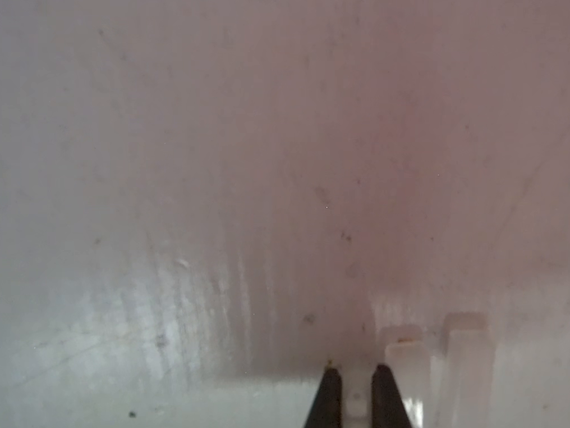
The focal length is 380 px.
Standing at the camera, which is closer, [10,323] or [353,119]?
[353,119]

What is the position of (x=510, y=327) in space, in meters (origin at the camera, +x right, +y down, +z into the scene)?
(0.062, 0.029, 0.097)

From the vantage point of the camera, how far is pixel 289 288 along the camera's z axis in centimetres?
9.6

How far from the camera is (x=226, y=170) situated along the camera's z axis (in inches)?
3.41

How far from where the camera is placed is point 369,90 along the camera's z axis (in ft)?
0.257

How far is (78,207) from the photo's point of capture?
91 mm

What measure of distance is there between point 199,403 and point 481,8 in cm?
11.3

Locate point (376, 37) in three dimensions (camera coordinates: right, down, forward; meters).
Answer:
(0.019, -0.035, 0.075)

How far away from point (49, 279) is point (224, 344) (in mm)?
41

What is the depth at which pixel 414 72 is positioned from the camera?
0.251 feet

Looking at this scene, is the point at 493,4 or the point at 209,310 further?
the point at 209,310

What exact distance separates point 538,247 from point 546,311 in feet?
0.063

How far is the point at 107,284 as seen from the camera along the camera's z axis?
0.098 metres

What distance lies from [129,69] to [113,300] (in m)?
0.050

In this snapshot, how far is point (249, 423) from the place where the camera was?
111 millimetres

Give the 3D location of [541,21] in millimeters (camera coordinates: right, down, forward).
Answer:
(56, -40, 70)

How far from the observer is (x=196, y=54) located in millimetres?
78

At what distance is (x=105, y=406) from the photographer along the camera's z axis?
11.0 cm

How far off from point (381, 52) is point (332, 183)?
0.029 metres

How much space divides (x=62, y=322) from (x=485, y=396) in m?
0.111
